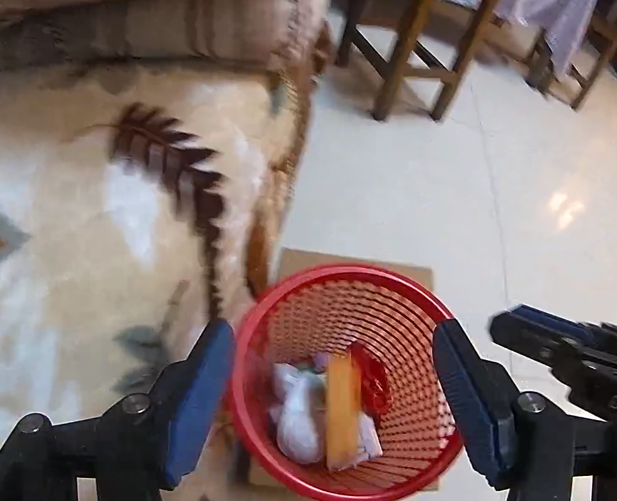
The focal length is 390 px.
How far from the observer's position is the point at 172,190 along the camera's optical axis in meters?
0.235

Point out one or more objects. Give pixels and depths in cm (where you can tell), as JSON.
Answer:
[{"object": "red mesh trash basket", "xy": [426, 461]}, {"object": "orange packet", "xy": [342, 411], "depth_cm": 38.5}, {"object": "red wrapper", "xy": [374, 377], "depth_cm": 42.6}]

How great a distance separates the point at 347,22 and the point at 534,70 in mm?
1031

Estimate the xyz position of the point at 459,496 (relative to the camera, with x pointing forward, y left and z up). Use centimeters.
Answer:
(50.7, -23.9, -41.2)

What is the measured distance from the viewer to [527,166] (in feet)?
3.464

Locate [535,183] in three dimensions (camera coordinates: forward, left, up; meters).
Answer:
(1.017, -0.688, 0.198)

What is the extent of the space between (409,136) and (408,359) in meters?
0.770

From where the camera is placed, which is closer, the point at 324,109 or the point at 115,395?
the point at 115,395

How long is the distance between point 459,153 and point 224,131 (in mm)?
899

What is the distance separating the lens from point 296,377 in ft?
1.379

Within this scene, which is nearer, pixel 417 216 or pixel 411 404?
pixel 411 404

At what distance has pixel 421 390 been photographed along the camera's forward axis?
36.4 cm

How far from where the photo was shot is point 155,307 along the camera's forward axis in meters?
0.202

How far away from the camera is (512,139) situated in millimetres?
1127

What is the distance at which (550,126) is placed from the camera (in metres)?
1.264

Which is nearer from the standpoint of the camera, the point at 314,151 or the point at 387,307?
the point at 387,307

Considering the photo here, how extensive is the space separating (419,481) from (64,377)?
251mm

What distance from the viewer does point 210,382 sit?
3.79 inches
